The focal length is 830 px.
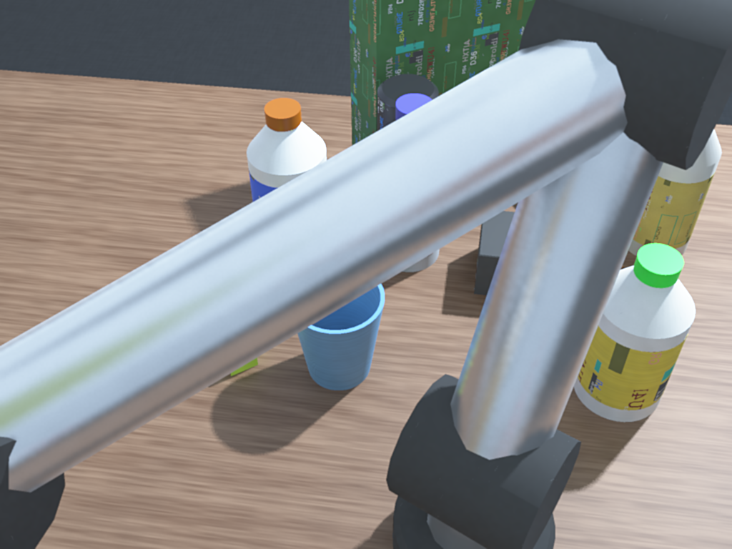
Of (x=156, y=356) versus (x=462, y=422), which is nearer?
(x=156, y=356)

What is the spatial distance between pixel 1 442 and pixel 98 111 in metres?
0.665

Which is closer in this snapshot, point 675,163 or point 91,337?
point 91,337

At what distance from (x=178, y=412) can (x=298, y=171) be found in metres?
0.217

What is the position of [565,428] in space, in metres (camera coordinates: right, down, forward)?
(0.151, 0.117, 0.631)

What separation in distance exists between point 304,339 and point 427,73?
29.4 centimetres

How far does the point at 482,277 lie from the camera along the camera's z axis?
2.339 feet

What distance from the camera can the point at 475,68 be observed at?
0.784 meters

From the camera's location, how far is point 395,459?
48.0 centimetres

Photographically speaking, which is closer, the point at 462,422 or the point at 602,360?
the point at 462,422

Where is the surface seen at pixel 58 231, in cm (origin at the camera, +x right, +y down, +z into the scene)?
(-29.2, -4.1, 79.0)

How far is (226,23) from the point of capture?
2.455 m

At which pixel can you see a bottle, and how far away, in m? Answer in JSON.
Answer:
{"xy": [637, 338], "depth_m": 0.569}

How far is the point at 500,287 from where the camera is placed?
0.438 meters

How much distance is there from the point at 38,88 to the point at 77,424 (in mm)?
727

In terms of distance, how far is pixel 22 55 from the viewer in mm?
2332

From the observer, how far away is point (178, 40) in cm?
238.6

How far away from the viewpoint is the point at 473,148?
0.359 meters
